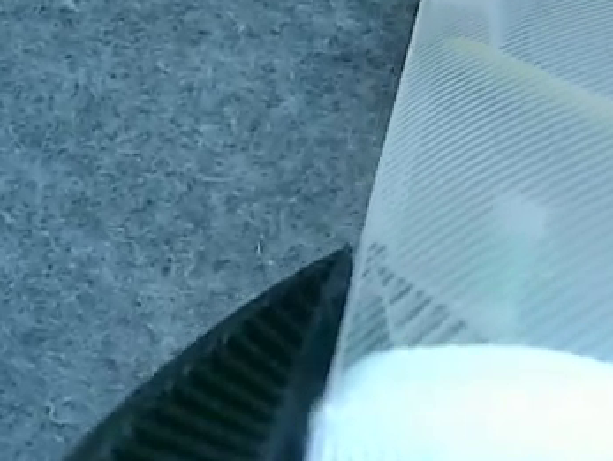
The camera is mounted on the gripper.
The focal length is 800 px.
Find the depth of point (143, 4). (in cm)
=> 25.9 centimetres from the camera.
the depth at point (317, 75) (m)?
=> 0.255 metres or so.
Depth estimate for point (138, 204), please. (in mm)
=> About 264 millimetres from the camera.
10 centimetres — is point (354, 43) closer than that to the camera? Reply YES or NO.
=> NO
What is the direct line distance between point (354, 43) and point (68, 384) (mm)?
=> Estimated: 143 millimetres.
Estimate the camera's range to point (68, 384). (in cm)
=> Somewhere near 27.1 centimetres.
